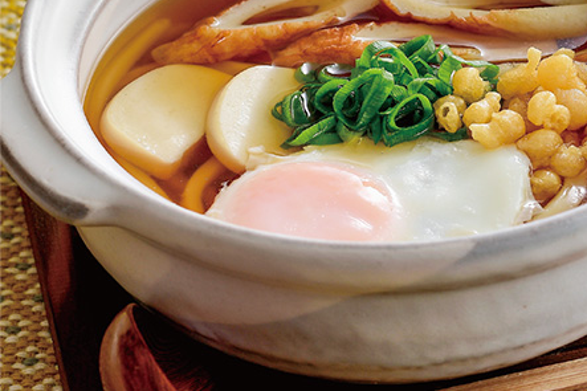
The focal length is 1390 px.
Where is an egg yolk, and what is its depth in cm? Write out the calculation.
Location: (312, 202)
Edges: (217, 196), (399, 208)
Span in pixels = √((399 − 217)² + (208 − 196)²) = 182 px
Real span ≈ 4.4 cm
Distance = focal length × real span ÷ span in pixels = 1390 × 4.4 ÷ 182 = 33.6 cm
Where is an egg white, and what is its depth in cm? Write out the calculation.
Location: (435, 182)
Edges: (252, 153), (530, 198)
Span in pixels = √((530 − 252)² + (198 − 153)²) = 282 px
Real span ≈ 7.0 cm
Distance = focal length × real span ÷ span in pixels = 1390 × 7.0 ÷ 282 = 34.5 cm
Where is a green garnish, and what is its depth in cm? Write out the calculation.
Location: (376, 96)
Edges: (276, 117), (496, 66)
Span in pixels = √((496 − 276)² + (117 − 66)²) = 226 px
Real span ≈ 5.9 cm
Distance = focal length × real span ÷ span in pixels = 1390 × 5.9 ÷ 226 = 36.3 cm
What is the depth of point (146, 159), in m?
0.36
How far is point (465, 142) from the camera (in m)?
0.36
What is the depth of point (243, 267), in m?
0.29
